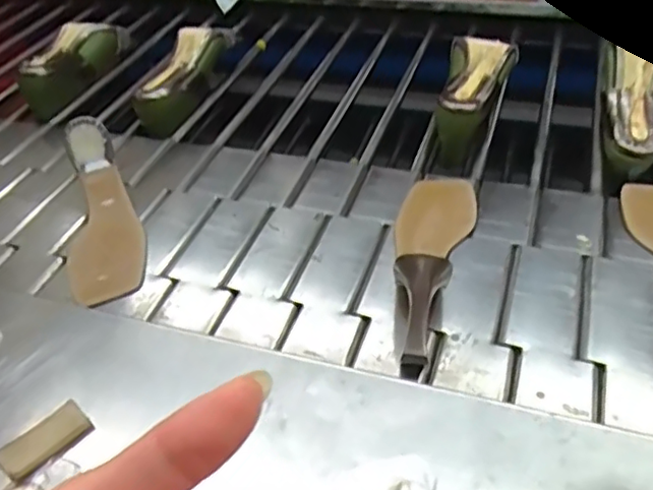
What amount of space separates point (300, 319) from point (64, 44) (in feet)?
2.168

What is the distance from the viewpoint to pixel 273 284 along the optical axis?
1.939 feet

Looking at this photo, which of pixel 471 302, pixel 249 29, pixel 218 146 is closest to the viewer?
pixel 471 302

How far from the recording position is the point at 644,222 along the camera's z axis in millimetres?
611

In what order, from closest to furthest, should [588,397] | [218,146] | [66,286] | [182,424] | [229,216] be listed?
[182,424] < [588,397] < [66,286] < [229,216] < [218,146]

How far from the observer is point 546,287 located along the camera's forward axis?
56.1 cm

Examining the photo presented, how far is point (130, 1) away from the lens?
4.047 ft

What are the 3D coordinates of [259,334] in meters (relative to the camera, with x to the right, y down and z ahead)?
(-0.059, 0.080, 0.547)

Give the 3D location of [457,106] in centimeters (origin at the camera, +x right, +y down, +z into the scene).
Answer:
(15.0, -16.0, 70.9)

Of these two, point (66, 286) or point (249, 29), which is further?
point (249, 29)

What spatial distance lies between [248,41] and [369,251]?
0.576m

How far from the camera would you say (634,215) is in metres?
0.620

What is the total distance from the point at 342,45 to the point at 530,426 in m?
0.751

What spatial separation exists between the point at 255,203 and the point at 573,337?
0.358 m

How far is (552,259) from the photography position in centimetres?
58.8

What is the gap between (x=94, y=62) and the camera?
3.274ft

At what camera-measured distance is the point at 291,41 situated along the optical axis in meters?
1.034

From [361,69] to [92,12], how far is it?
0.684m

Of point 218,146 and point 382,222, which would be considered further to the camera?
point 218,146

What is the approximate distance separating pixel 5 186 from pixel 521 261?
2.027ft

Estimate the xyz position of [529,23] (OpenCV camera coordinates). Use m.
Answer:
(0.320, -0.349, 0.974)

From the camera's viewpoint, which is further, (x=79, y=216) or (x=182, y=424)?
(x=79, y=216)

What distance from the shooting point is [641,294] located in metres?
0.544
